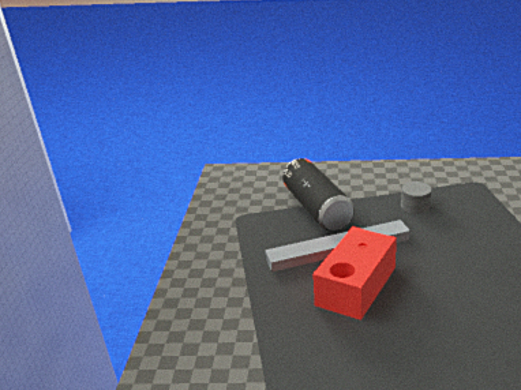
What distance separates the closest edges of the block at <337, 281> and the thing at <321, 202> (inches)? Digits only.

2

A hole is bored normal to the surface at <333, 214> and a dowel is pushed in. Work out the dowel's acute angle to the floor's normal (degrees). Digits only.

90

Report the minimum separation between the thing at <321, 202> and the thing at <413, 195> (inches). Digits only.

3

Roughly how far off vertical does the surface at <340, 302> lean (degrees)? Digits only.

0

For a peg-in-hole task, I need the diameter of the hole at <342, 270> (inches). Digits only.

1

